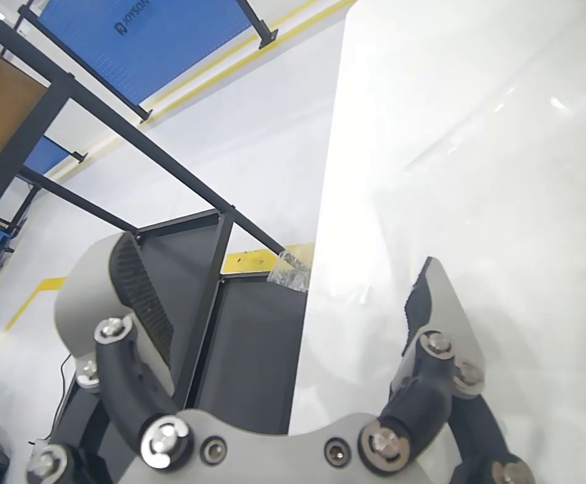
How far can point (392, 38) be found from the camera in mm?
257

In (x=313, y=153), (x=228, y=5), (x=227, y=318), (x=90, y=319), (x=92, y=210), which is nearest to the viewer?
(x=90, y=319)

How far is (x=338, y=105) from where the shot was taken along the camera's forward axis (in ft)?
0.82

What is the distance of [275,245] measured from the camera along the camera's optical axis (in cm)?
73.5

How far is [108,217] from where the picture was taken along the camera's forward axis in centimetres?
69.7

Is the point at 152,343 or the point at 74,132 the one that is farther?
the point at 74,132

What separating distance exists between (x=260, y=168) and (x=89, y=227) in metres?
1.33

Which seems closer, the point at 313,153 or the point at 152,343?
the point at 152,343

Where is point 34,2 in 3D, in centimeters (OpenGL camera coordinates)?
(-168.9, 157.2, -170.4)

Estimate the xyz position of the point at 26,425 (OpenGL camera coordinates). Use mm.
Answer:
(-1199, -827, -1187)

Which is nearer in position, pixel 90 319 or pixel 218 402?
pixel 90 319

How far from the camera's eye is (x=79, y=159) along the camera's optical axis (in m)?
2.66

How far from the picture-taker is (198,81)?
2239 mm

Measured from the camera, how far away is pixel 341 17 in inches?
63.76

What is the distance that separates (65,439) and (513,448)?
5.72 inches

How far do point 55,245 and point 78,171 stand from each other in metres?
1.09

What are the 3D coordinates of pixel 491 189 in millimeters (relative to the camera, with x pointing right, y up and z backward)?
(101, 26, -154)

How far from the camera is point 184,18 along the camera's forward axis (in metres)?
1.86

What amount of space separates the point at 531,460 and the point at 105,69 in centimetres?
287.5

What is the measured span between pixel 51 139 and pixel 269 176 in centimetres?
255.6

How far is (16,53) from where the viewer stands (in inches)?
12.57

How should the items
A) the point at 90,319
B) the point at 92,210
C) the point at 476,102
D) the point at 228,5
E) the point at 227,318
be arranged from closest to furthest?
the point at 90,319 → the point at 476,102 → the point at 92,210 → the point at 227,318 → the point at 228,5

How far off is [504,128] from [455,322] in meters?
0.13
